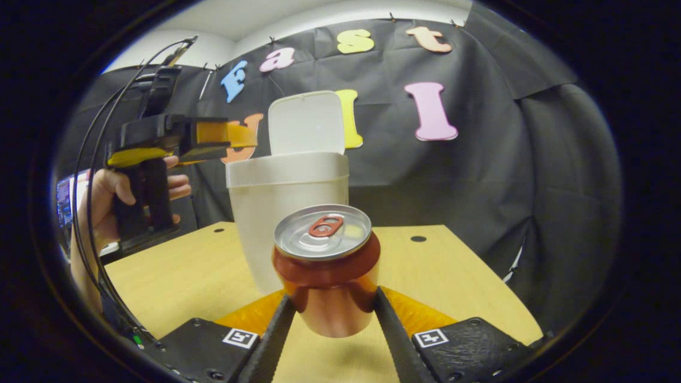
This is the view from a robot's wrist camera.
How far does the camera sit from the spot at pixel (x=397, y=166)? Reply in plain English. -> From where the picture was taken, the spot at pixel (x=397, y=166) is about 68.0 centimeters away.
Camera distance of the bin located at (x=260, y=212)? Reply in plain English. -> From the lens, the bin located at (x=260, y=212) is about 28.7 centimeters away.
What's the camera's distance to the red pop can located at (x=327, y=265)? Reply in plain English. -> From the lens, the red pop can located at (x=327, y=265) is about 8.0 centimeters away.
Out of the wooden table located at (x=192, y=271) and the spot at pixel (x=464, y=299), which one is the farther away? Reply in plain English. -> Out of the wooden table located at (x=192, y=271) and the spot at pixel (x=464, y=299), the one further from the camera is the wooden table located at (x=192, y=271).
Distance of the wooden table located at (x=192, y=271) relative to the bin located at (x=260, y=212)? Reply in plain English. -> The straight-line distance between the bin located at (x=260, y=212) and the wooden table located at (x=192, y=271) is 38.3 centimeters.
